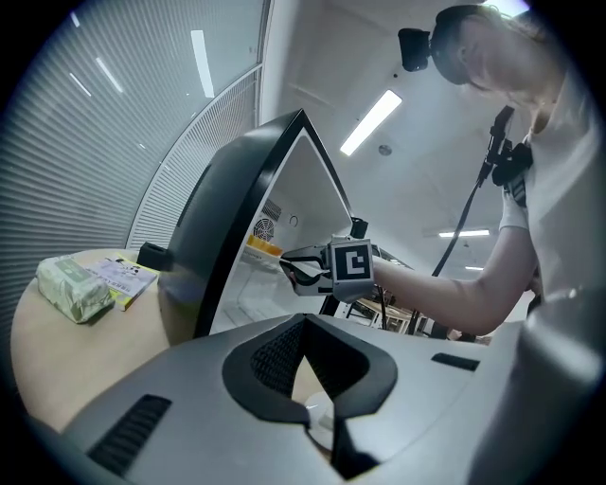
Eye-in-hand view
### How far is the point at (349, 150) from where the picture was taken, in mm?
1996 mm.

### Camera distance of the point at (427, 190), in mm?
2755 mm.

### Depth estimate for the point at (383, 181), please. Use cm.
289 cm.

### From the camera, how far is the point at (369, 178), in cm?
290 cm.

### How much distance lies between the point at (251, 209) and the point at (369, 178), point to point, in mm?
3481 mm.

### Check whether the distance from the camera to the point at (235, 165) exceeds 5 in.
Yes.

